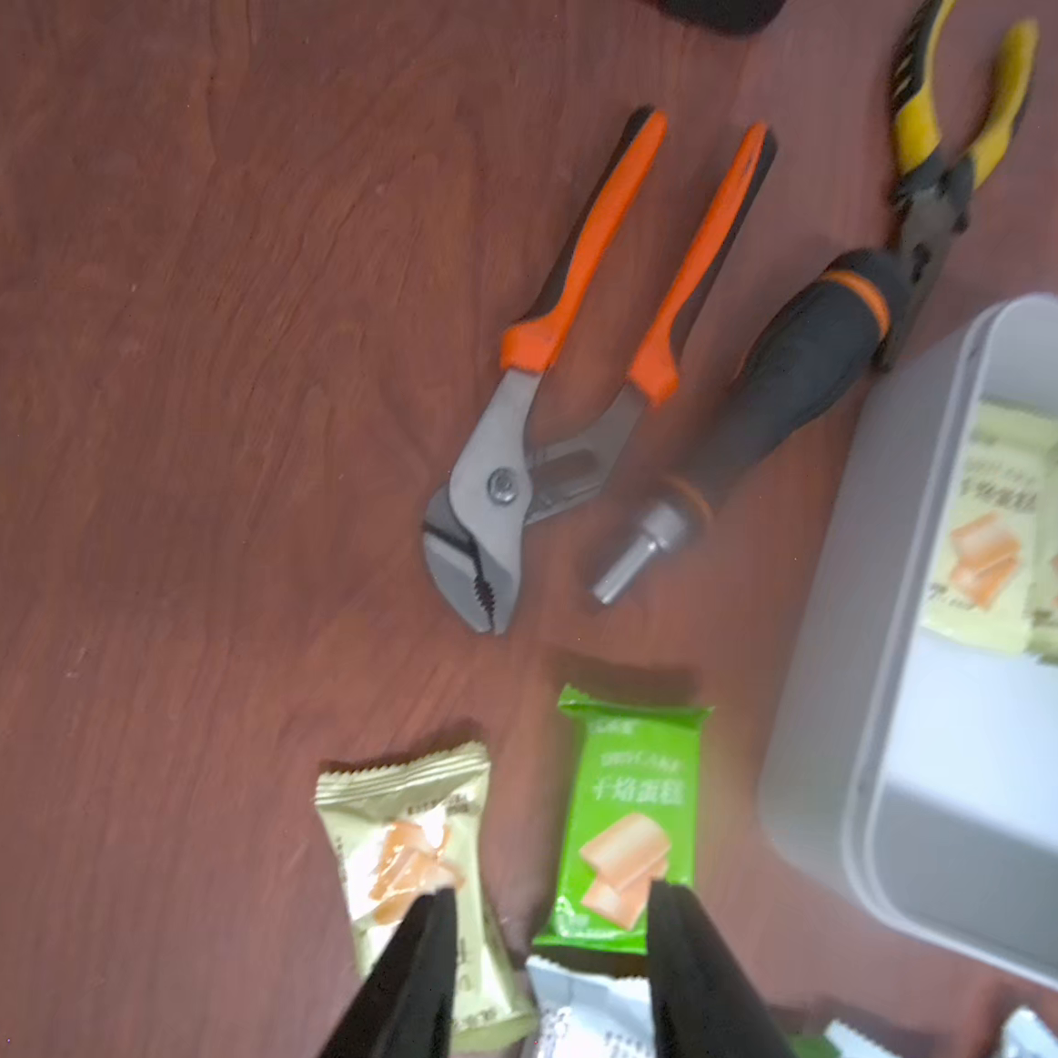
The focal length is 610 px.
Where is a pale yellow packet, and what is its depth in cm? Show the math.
Position in the image: (980, 581)
Opposite edges: (972, 645), (1013, 408)
Span in pixels = sqrt((1013 - 972)^2 + (645 - 408)^2) = 241 px
Physical span: about 8.7 cm
Depth = focal length * physical span / span in pixels = 610 * 8.7 / 241 = 22.0 cm
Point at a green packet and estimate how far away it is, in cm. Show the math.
Position in the image: (634, 793)
Opposite edges: (568, 816), (695, 830)
Span in pixels = sqrt((695 - 568)^2 + (830 - 816)^2) = 128 px
Physical span: about 4.1 cm
Depth = focal length * physical span / span in pixels = 610 * 4.1 / 128 = 19.5 cm
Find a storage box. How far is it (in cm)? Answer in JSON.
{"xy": [992, 812], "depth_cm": 22.4}
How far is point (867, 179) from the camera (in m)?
0.25
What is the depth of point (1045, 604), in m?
0.21
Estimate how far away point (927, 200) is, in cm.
24.1
